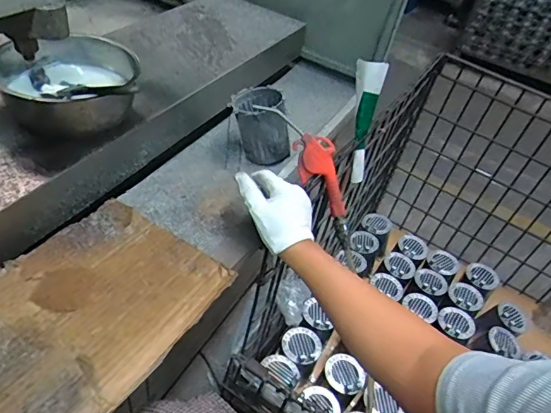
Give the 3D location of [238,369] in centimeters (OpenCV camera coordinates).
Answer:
(-6.9, 30.4, 81.8)

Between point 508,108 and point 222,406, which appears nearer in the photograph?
point 222,406

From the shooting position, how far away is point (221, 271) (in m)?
0.535

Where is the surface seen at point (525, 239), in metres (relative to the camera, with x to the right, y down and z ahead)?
(0.739, 0.098, 1.297)

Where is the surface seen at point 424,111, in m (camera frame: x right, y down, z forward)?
(0.421, -0.269, 1.242)

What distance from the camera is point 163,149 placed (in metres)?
0.747

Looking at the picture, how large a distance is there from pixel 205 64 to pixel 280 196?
39.2 centimetres

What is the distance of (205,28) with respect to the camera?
36.63 inches

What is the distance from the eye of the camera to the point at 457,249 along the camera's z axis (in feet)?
4.950

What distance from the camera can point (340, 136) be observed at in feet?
3.283

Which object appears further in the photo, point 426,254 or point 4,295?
point 426,254

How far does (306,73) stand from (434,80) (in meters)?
0.323

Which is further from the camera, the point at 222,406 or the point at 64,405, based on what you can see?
the point at 222,406

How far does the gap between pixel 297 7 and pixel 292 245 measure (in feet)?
2.702

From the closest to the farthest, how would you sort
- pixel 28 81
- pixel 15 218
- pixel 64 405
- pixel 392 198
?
pixel 64 405
pixel 15 218
pixel 28 81
pixel 392 198

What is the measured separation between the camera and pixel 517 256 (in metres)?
1.355

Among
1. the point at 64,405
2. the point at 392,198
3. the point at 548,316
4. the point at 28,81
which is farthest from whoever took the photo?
the point at 392,198

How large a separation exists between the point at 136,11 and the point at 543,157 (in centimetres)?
119.5

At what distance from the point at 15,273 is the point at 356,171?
1.853 feet

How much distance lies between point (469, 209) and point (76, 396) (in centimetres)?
125.6

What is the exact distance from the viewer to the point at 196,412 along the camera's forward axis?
0.619 m

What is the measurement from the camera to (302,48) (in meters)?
1.100

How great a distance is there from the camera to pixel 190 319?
48.3cm
